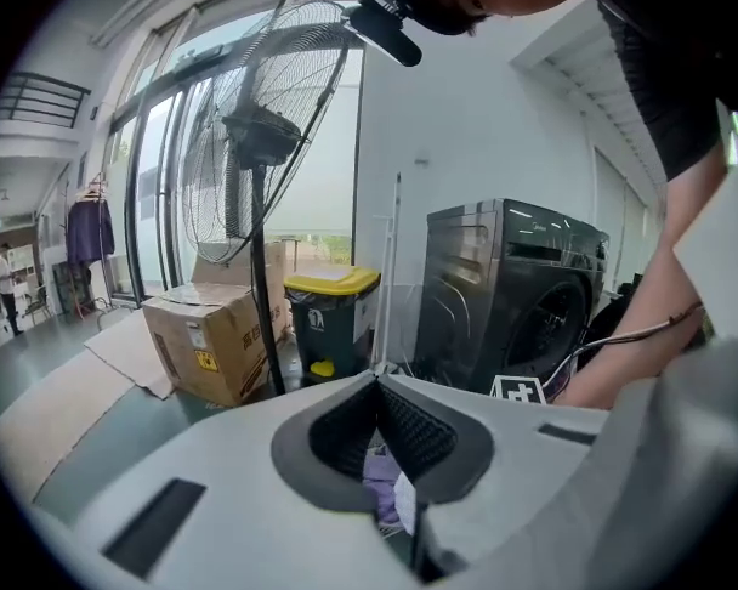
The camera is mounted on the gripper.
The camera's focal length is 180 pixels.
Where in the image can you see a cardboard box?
[211, 332]
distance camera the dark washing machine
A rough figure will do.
approximately 35 cm
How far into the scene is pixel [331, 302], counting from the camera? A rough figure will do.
approximately 69 cm
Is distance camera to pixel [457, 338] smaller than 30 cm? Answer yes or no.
no
